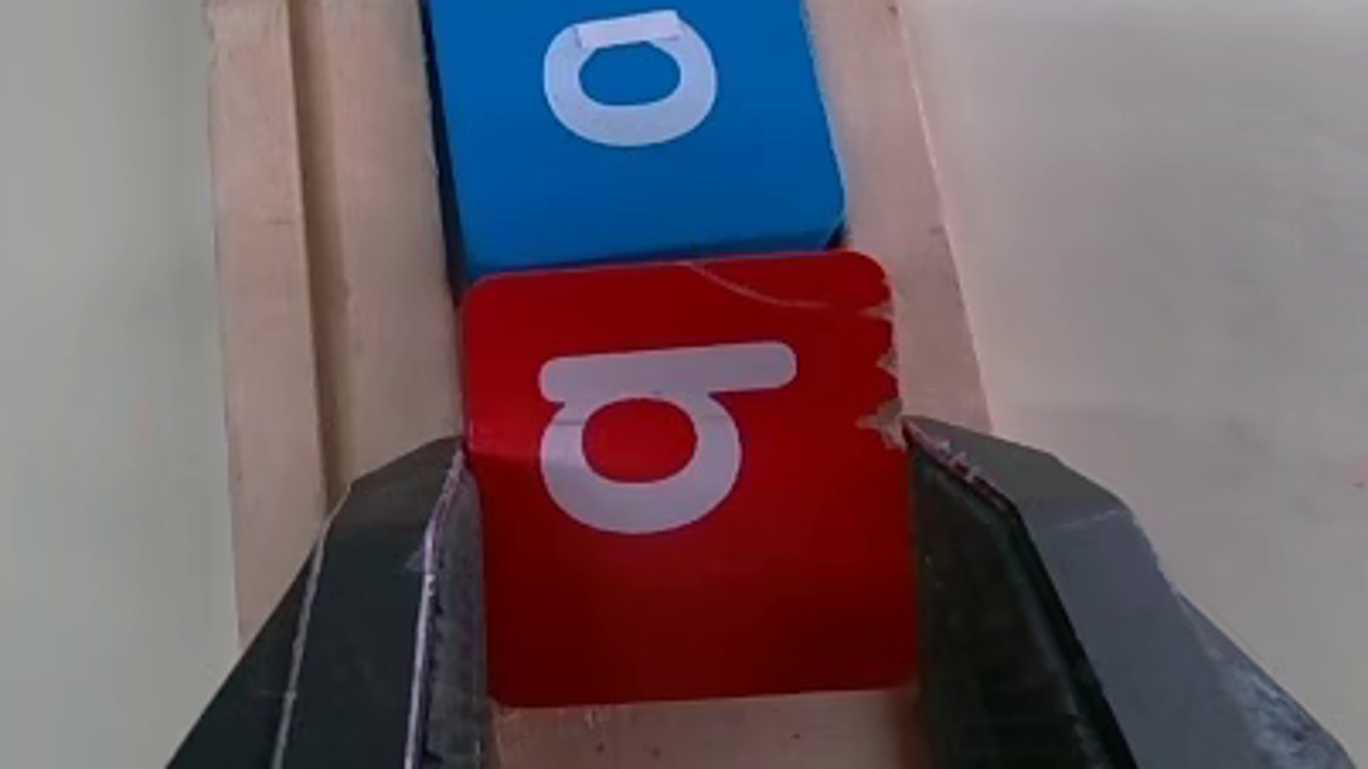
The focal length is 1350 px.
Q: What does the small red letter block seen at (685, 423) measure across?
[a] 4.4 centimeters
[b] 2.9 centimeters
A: b
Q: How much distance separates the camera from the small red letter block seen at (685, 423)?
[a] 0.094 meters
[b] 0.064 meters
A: a
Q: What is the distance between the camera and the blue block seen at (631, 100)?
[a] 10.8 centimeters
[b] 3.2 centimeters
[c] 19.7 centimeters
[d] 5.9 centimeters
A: a
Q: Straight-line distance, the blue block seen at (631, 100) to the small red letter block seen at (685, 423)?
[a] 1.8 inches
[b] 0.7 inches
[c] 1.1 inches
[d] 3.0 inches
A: c
